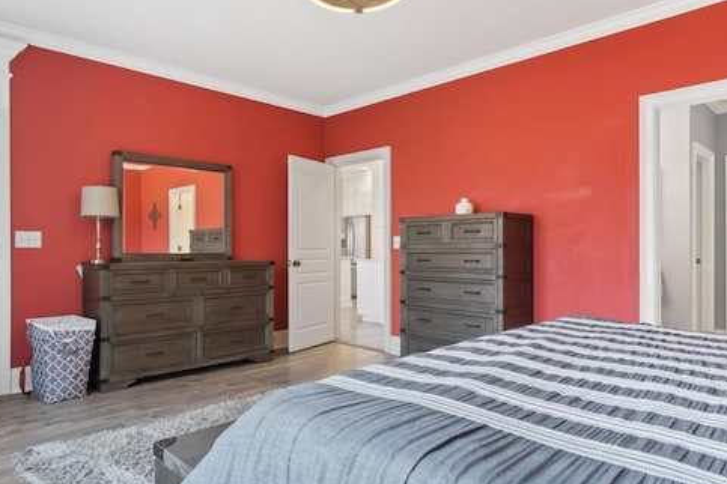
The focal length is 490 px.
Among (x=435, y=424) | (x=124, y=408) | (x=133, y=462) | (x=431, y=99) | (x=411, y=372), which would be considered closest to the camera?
(x=435, y=424)

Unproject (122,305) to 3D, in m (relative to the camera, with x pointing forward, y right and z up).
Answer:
(3.57, -1.77, -0.47)

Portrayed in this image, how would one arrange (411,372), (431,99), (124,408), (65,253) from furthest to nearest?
(431,99), (65,253), (124,408), (411,372)

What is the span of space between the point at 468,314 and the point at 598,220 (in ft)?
3.78

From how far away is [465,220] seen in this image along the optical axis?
12.5ft

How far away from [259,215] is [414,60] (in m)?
2.11

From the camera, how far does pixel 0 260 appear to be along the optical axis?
3380 millimetres

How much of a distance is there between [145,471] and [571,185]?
10.9 feet

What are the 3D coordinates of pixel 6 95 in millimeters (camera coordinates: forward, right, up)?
(3410, -2511, 1033)

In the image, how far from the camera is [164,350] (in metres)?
3.78

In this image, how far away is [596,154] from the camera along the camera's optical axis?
361 cm

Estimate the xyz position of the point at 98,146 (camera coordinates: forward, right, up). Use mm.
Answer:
(3882, -2114, 762)

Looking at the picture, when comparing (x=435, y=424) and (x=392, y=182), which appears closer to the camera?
(x=435, y=424)

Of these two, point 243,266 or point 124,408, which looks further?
point 243,266

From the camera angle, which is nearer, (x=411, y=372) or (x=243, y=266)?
(x=411, y=372)

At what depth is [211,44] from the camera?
3.76 m

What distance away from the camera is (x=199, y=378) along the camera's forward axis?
12.8ft

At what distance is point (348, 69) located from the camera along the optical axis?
4.36 m

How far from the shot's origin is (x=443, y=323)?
153 inches

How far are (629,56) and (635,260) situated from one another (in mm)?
1410

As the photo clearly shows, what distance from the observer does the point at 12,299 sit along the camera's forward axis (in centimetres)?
344

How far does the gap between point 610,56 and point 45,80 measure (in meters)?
4.10

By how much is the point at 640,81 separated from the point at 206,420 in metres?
3.56
